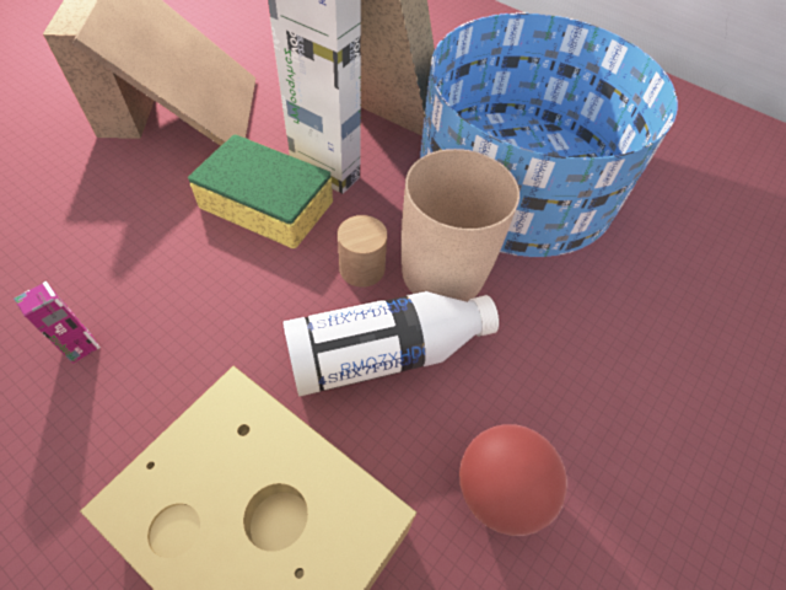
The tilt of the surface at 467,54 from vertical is 0 degrees.
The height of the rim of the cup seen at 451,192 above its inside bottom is 96 millimeters.
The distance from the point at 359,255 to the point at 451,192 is 97 millimeters.
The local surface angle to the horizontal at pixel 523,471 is 9 degrees.
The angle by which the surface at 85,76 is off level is 90 degrees.
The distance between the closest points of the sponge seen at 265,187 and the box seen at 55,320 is 148 millimeters.
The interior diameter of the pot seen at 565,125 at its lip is 207 millimeters.
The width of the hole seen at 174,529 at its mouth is 27 millimeters.
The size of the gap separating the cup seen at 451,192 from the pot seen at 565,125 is 5 millimeters.
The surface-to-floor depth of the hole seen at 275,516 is 21 millimeters.
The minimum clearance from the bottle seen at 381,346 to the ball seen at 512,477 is 62 millimeters.
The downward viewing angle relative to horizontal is 56 degrees.
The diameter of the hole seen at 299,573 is 5 millimeters.
